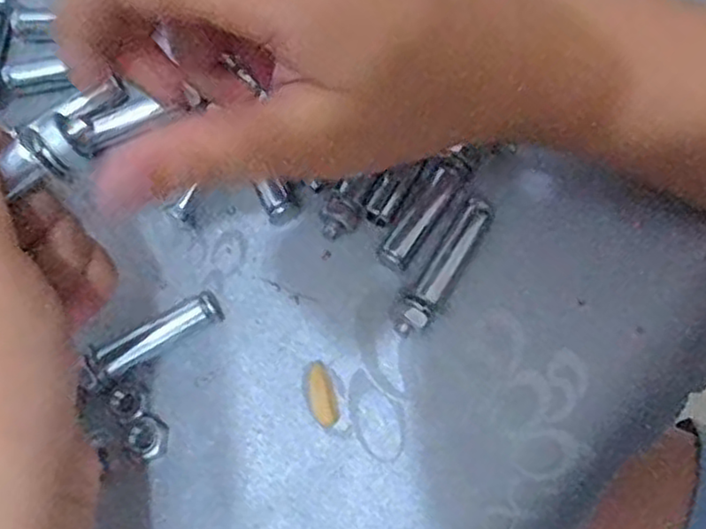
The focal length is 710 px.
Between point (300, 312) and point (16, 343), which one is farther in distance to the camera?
point (300, 312)

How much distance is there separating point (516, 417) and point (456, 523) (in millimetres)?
39

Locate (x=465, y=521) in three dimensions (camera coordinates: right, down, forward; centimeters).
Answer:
(3.6, 8.1, 22.4)

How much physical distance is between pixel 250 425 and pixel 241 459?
0.44 inches

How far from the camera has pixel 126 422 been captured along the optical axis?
233mm

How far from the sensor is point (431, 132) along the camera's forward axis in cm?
19.2

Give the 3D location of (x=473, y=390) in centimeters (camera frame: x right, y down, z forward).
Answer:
(4.0, 4.2, 23.7)

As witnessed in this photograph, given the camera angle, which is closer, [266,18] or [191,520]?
[266,18]

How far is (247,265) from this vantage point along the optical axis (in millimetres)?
254

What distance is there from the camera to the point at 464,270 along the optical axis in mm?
245

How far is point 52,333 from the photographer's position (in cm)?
16.0

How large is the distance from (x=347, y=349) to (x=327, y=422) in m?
0.03

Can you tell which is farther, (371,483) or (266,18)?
(371,483)

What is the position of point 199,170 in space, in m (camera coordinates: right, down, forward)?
(-0.036, -0.022, 0.167)

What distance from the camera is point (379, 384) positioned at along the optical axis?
238 mm

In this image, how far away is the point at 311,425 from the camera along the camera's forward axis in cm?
23.5

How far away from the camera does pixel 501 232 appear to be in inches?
9.76

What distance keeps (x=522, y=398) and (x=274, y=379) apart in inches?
3.28

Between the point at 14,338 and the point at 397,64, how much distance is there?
10.8 centimetres

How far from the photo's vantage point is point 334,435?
0.23 m

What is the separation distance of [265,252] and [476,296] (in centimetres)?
7.6
